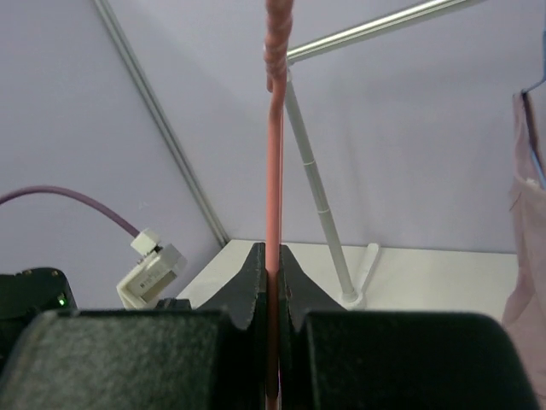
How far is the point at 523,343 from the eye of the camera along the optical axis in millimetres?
503

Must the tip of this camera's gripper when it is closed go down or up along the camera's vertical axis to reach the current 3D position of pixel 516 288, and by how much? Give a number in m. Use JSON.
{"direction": "down", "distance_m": 0.115}

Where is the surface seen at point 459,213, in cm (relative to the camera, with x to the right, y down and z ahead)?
(38.8, 1.1, 70.4)

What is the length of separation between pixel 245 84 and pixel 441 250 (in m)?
0.600

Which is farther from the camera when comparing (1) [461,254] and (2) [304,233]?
(2) [304,233]

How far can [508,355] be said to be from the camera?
32mm

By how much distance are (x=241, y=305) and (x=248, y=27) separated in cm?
74.1

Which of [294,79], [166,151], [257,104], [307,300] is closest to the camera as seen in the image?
[307,300]

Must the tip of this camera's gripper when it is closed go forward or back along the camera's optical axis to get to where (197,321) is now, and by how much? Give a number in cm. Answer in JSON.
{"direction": "back", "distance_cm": 11.5}

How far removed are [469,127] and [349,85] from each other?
0.235 meters

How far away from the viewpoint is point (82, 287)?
32.80 inches

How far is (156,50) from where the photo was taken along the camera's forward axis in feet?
2.830

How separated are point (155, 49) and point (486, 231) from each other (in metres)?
0.902

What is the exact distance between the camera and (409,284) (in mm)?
723

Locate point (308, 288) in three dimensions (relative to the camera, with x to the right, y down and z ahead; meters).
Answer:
(0.009, 0.023, 0.095)

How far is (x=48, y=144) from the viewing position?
773mm

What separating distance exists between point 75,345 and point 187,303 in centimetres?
32.5

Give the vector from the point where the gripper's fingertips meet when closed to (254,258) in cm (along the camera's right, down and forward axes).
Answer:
(-0.6, -0.1, -2.2)

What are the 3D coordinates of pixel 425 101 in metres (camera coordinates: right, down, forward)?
(0.273, -0.197, 0.608)

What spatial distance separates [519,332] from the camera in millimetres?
519

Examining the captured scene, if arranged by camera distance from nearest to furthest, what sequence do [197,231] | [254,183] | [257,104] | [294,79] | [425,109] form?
1. [425,109]
2. [294,79]
3. [257,104]
4. [254,183]
5. [197,231]

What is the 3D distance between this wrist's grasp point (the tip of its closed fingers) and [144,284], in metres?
0.156

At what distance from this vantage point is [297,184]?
2.903 feet

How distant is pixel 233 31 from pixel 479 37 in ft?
1.562

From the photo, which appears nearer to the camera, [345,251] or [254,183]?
[345,251]

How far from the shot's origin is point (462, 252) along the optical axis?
2.441ft
